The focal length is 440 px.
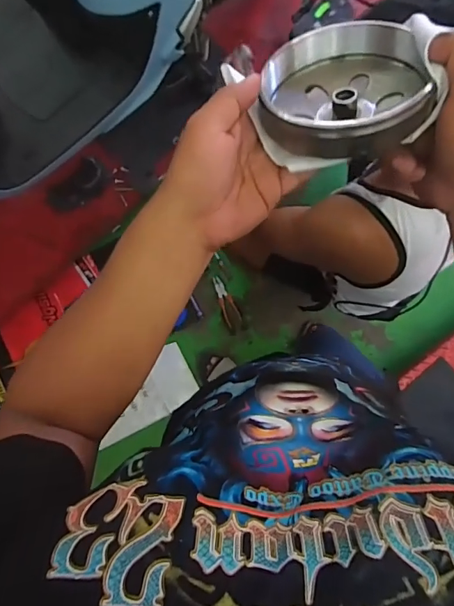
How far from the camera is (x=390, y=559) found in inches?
8.34

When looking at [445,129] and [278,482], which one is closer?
[278,482]

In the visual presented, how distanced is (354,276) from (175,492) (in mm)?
641

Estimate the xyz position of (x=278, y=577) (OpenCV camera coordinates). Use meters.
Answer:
(0.025, 0.133, 0.212)

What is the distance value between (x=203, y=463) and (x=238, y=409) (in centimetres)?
8.9

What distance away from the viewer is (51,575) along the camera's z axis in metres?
0.222

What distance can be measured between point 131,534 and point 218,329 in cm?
124.1

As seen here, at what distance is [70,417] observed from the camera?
35.4 cm

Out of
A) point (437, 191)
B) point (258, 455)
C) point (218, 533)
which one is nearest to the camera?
point (218, 533)

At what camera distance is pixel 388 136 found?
12.25 inches

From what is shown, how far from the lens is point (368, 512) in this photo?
23.7cm

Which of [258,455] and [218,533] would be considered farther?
[258,455]

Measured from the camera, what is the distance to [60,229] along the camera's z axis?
142.0 cm

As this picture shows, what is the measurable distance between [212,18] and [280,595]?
151.6 centimetres

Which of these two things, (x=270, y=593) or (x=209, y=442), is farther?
(x=209, y=442)

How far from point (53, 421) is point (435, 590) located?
280 mm

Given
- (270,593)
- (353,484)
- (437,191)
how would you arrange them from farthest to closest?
(437,191)
(353,484)
(270,593)

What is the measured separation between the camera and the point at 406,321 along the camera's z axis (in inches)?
56.76

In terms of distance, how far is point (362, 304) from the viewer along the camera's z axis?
1111mm

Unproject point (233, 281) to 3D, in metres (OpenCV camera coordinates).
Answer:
(0.022, -0.072, 1.492)

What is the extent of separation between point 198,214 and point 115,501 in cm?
20.0

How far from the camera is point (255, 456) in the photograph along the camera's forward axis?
0.999 feet

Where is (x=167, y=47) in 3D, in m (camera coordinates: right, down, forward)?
(-0.136, -0.586, 1.004)
